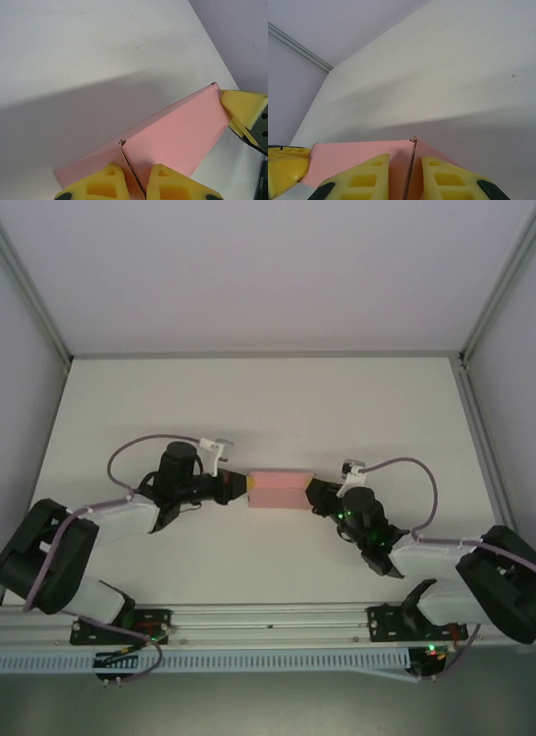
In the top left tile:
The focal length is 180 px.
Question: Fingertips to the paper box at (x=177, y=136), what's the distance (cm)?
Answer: about 3.1 centimeters

